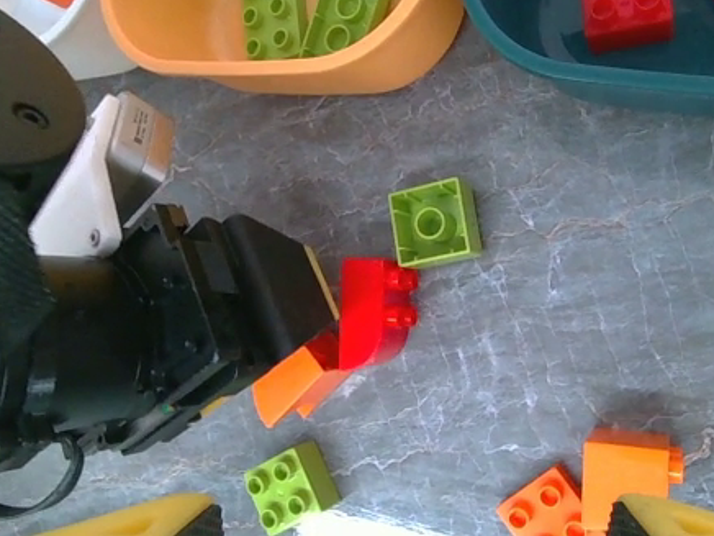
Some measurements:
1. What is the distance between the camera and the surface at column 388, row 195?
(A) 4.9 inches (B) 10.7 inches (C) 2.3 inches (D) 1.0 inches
B
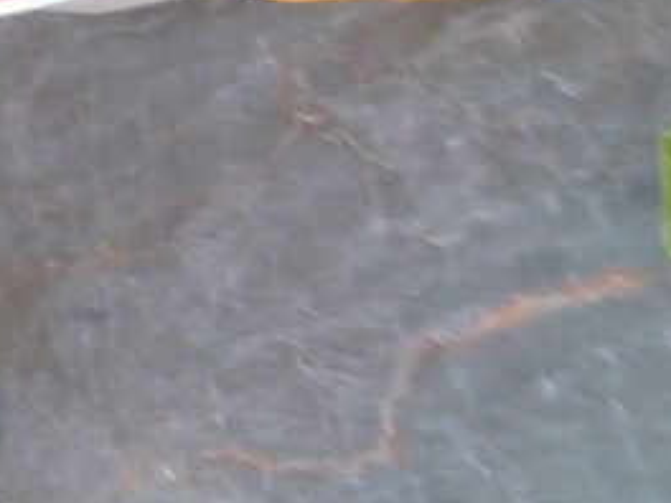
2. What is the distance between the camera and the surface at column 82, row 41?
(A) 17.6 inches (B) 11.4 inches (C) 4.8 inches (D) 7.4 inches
A
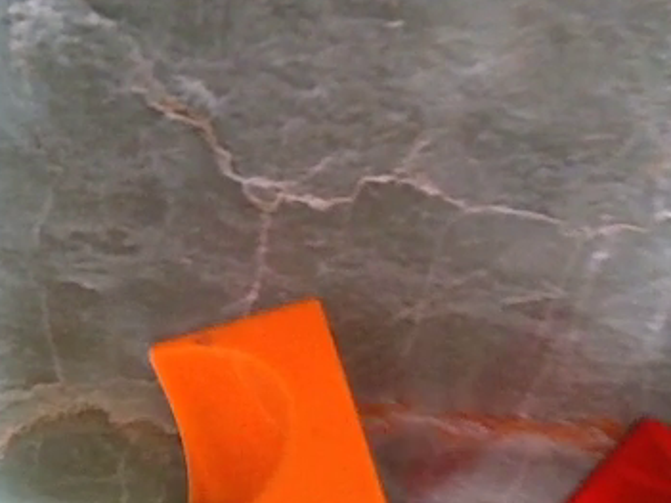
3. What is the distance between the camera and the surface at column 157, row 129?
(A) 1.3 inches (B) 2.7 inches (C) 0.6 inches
B
